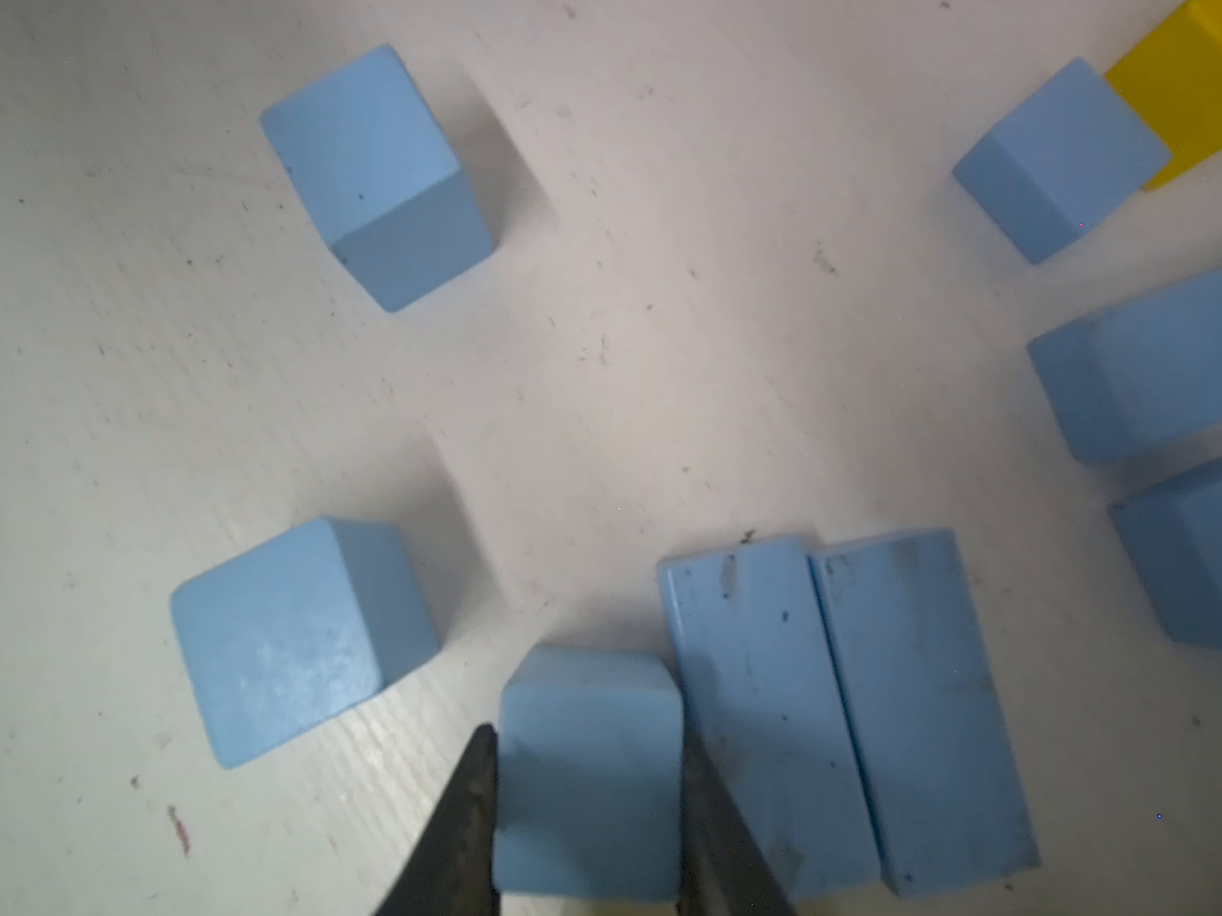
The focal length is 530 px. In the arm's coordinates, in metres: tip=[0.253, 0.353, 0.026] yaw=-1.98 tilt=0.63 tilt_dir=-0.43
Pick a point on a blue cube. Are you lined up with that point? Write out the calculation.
Blue cube: at (589, 807)
Going straight down, the gripper lands at: (597, 760)
Offset right in the picture ≈ -0.001 m
Offset up in the picture ≈ -0.003 m
Picture right, in the arm's axes = (cos(yaw), sin(yaw)) = (cos(-1.98), sin(-1.98)) = (-0.398, -0.917)
Picture up, in the arm's axes = (-sin(yaw), cos(yaw)) = (0.917, -0.398)
Move = offset right * picture right + offset up * picture up = -0.001 * (-0.398, -0.917) + (-0.003) * (0.917, -0.398) = (-0.002, 0.002) m
Target = tip + move = (0.253, 0.353) + (-0.002, 0.002) = (0.251, 0.355) m
Length of the move = sqrt((-0.002)^2 + 0.002^2) = 0.003 m
Lined up (within 0.02 m)? 0.003 < 0.02, so yes
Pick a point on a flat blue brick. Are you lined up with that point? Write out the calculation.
Flat blue brick: at (755, 709)
Going straight down, the gripper lands at: (597, 760)
Offset right in the picture ≈ 0.031 m
Offset up in the picture ≈ 0.006 m
Picture right, in the arm's axes = (cos(yaw), sin(yaw)) = (cos(-1.98), sin(-1.98)) = (-0.398, -0.917)
Picture up, in the arm's axes = (-sin(yaw), cos(yaw)) = (0.917, -0.398)
Move = offset right * picture right + offset up * picture up = 0.031 * (-0.398, -0.917) + 0.006 * (0.917, -0.398) = (-0.007, -0.031) m
Target = tip + move = (0.253, 0.353) + (-0.007, -0.031) = (0.246, 0.322) m
Length of the move = sqrt((-0.007)^2 + (-0.031)^2) = 0.032 m
Lined up (within 0.02 m)? 0.032 >= 0.02, so no
